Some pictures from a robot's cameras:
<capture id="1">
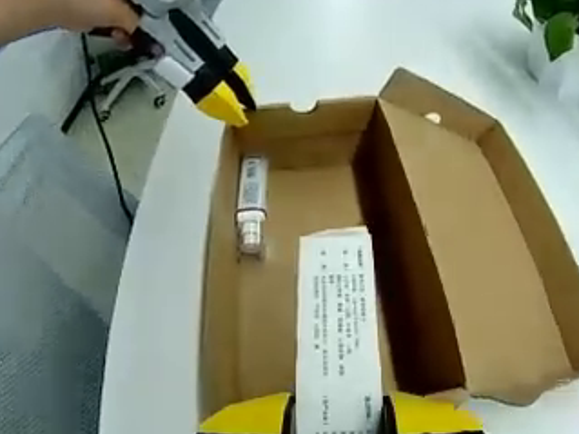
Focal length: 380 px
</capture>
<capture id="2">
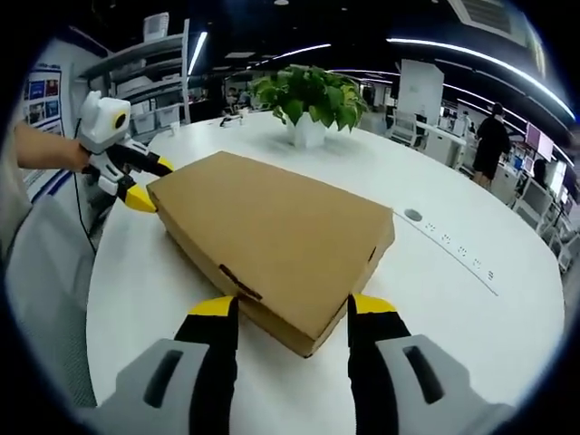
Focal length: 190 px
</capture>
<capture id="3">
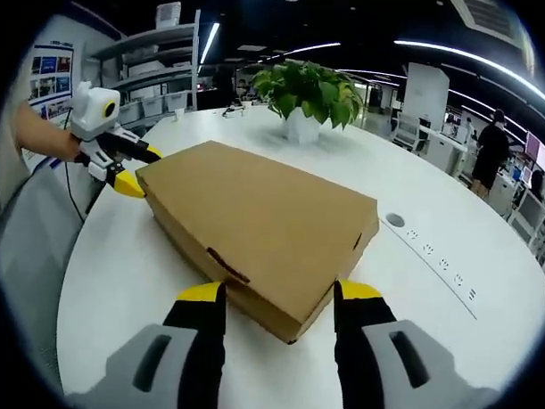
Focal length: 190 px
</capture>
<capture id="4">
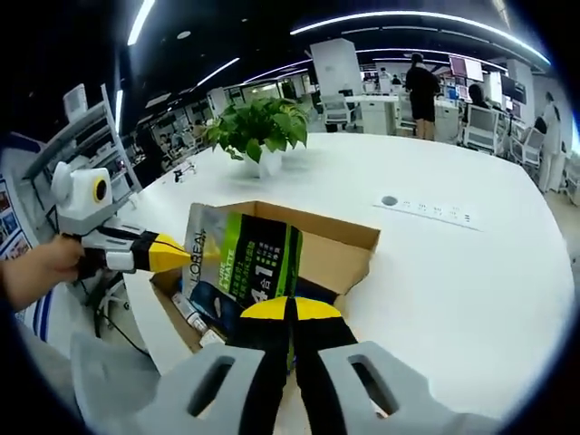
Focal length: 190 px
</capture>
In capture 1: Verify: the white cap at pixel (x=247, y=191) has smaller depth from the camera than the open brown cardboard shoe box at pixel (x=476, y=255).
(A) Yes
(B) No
(B)
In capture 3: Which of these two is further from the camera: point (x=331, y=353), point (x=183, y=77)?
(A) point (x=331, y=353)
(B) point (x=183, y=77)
(B)
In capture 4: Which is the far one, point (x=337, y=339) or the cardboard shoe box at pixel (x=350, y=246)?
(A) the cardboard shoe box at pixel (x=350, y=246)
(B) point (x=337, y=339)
(A)
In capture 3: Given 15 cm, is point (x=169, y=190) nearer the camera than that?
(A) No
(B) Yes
(A)
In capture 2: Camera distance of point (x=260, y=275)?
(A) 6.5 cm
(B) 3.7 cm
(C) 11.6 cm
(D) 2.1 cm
(C)
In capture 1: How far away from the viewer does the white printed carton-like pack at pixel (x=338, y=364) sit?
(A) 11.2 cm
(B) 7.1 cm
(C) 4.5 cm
(A)
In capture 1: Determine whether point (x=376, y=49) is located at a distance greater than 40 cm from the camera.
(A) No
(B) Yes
(B)
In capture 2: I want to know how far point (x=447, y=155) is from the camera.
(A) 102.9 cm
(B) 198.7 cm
(B)
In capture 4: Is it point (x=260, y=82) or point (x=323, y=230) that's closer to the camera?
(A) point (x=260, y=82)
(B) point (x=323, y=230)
(B)
